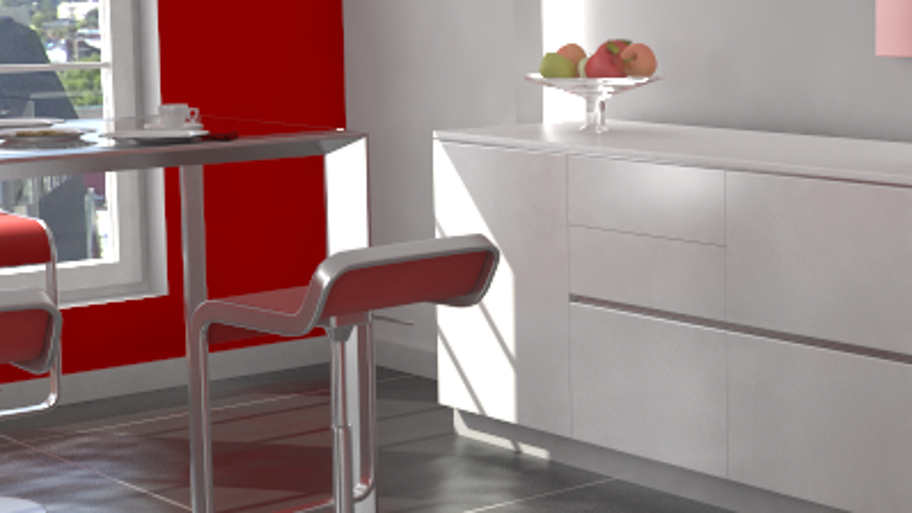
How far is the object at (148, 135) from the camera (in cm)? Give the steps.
Edges: (101, 136), (208, 135)
True size ≈ 21.3 cm
Apparent size = √((208 - 101)² + (136 - 135)²) = 107 px
Focal length ≈ 2030 px
Distance from the camera = focal length · true size / apparent size = 2030 · 21.3 / 107 = 404.1 cm
